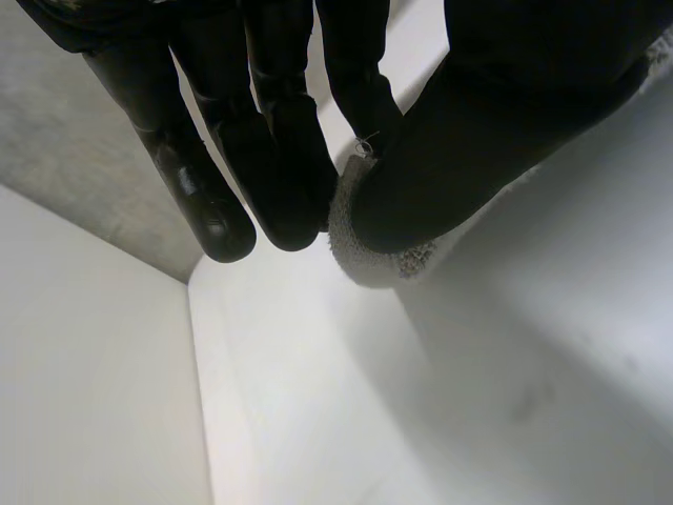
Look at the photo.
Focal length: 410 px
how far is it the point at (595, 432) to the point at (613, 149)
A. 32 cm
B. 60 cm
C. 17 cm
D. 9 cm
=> C
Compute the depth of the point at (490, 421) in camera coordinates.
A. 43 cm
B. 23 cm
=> B
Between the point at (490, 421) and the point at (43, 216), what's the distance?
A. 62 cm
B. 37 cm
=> A
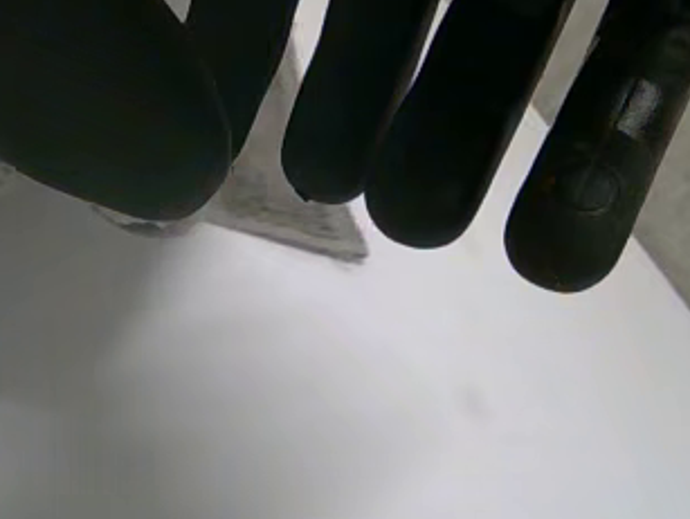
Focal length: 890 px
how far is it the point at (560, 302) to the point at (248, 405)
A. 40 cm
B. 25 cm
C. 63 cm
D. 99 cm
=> B
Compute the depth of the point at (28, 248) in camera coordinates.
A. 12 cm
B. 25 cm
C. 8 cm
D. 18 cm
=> B
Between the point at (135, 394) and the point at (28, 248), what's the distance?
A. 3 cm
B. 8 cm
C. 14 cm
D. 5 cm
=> D
